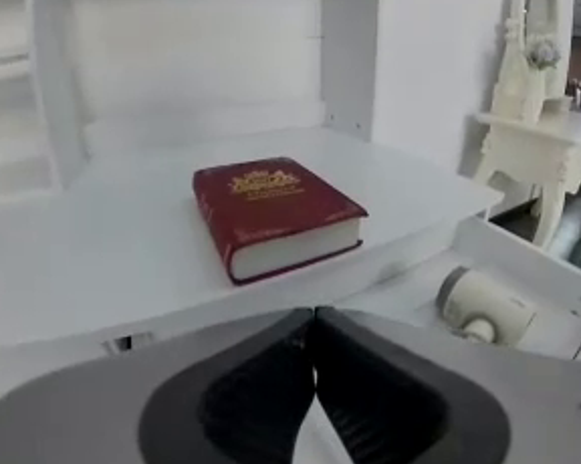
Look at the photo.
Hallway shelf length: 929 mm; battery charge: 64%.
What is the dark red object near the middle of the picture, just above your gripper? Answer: A thick hardcover book
Estimate the distance between the camera and the drawer located at column 579, row 281. I need it in millimetres. Answer: 359 millimeters
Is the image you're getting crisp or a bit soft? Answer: The image is a bit soft, with fine details blurred.
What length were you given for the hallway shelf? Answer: The hallway shelf's length was given as 929 mm.
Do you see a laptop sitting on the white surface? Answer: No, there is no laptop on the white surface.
If I'm looking through this camera, how far away is the hair dryer located at column 479, row 301 (millimetres)? Answer: 346 millimeters
